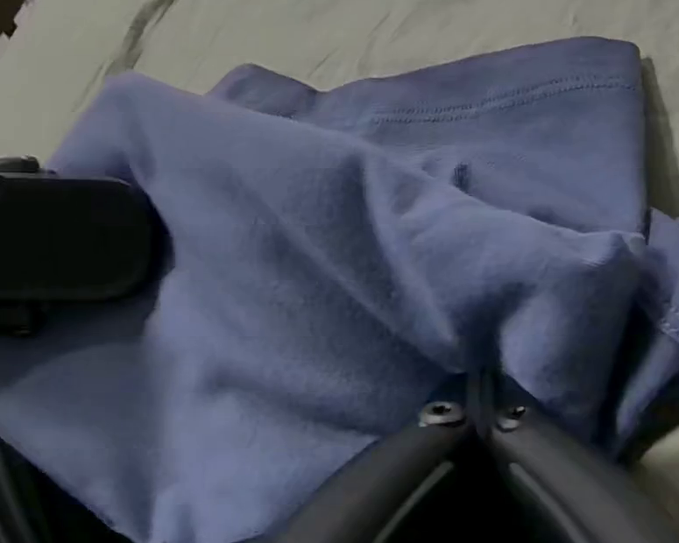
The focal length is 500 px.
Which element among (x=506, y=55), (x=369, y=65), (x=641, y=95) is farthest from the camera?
(x=369, y=65)

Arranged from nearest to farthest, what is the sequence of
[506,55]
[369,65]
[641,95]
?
[641,95], [506,55], [369,65]

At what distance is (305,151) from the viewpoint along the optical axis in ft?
0.395

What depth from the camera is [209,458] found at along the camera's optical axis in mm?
134

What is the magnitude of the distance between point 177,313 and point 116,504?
70mm

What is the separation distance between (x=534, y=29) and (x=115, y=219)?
0.145m

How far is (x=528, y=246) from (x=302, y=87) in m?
0.124

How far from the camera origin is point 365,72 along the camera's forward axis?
17.0 centimetres

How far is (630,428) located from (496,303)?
39 mm

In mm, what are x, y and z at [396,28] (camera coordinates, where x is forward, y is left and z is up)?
(168, -18, 89)

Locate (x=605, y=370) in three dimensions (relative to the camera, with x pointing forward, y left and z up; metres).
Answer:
(0.088, -0.051, -0.022)

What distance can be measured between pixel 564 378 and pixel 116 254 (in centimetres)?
13.2

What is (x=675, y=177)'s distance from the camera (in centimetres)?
9.7

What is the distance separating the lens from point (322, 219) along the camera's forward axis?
0.380ft

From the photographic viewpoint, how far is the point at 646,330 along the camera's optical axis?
0.086 metres

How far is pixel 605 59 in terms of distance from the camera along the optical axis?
10.5 centimetres

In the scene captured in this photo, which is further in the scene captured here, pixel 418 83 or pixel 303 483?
pixel 418 83

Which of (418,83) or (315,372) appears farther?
(418,83)

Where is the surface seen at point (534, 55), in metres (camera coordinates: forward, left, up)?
(0.117, -0.051, 0.058)

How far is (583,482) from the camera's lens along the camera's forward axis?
6.7 centimetres

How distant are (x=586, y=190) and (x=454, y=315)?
0.043 meters

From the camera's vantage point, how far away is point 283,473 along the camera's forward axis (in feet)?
0.386
